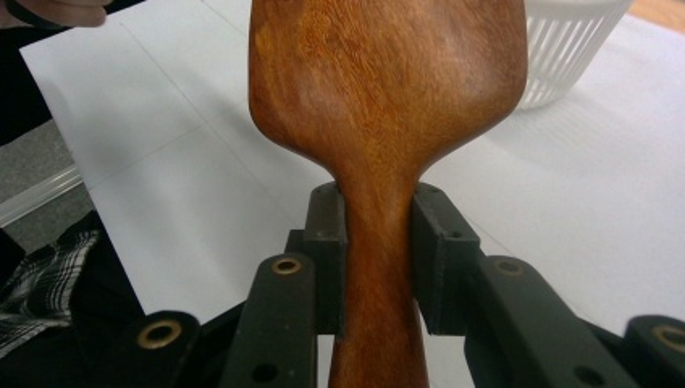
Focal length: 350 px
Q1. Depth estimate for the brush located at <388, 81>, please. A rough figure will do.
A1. 8 centimetres.

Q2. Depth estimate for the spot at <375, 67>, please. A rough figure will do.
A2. 8 centimetres.

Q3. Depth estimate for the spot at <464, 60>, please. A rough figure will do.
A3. 8 centimetres.

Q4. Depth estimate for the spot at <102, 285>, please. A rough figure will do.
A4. 30 centimetres.

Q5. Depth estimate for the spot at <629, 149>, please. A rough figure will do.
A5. 26 centimetres.

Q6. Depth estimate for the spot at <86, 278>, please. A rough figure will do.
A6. 30 centimetres.

